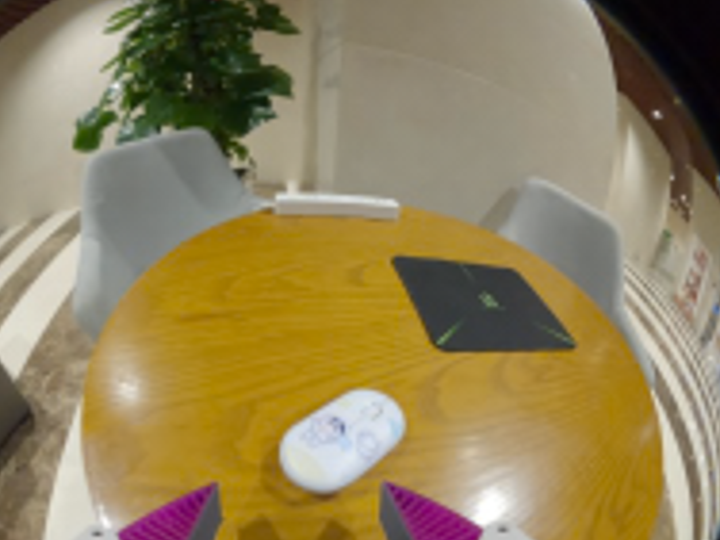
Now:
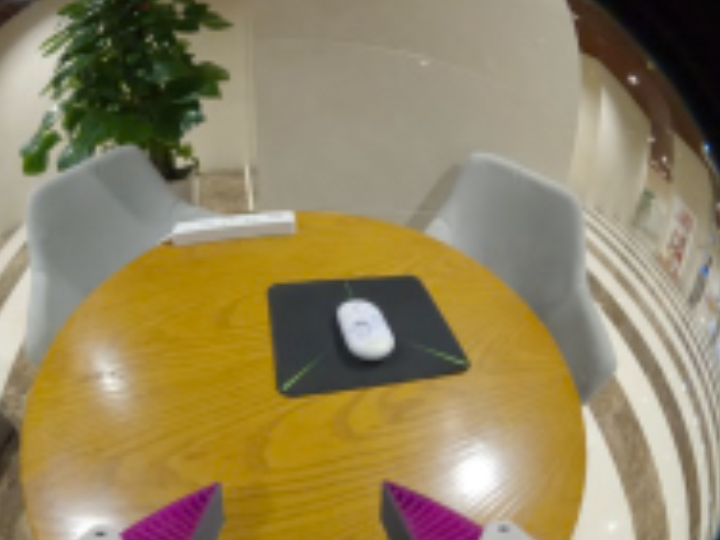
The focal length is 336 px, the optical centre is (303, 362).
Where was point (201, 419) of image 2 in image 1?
[356, 364]
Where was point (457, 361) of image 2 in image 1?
[564, 339]
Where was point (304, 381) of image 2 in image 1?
[455, 338]
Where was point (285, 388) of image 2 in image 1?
[440, 343]
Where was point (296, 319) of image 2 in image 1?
[428, 287]
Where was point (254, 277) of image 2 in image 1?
[373, 248]
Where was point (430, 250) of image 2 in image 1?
[517, 252]
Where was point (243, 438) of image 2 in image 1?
[409, 386]
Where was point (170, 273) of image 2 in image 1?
[278, 234]
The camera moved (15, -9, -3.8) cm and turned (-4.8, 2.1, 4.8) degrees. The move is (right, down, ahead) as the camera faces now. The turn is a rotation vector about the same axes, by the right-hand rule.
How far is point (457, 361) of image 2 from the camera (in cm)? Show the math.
Match in image 1: (564, 339)
Lens distortion: too large to triangulate
Estimated depth ≈ 40.5 cm
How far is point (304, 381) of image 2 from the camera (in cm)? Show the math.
Match in image 1: (455, 338)
Lens distortion: too large to triangulate
Estimated depth ≈ 38.6 cm
